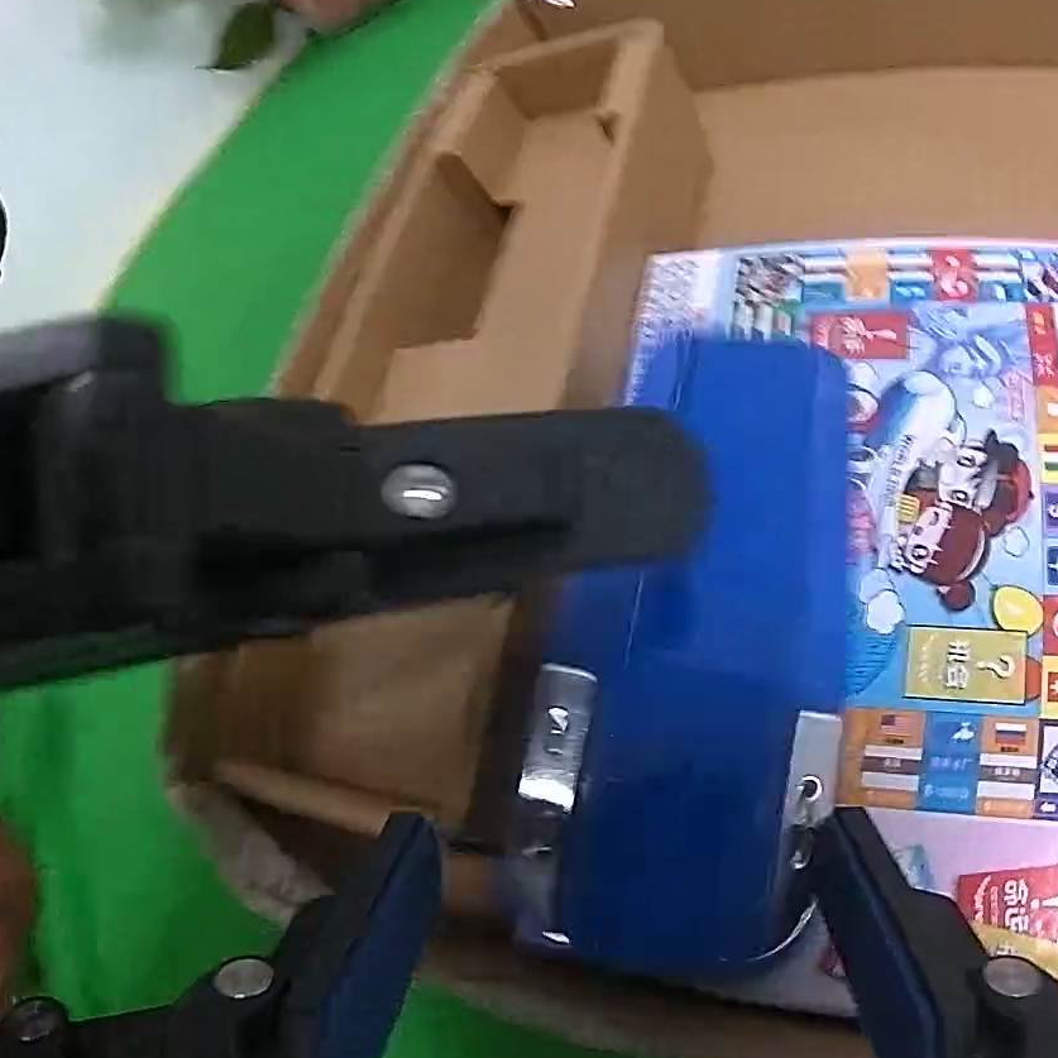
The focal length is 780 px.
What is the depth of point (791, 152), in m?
0.25
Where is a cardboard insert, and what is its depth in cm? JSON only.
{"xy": [523, 186], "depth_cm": 23.7}
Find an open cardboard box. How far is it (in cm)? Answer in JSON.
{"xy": [941, 123], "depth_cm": 22.6}
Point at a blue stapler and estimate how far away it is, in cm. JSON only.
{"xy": [700, 654], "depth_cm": 14.3}
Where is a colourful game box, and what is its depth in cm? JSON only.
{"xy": [978, 451], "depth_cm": 15.0}
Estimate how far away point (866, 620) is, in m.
0.15
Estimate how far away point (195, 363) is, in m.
0.40
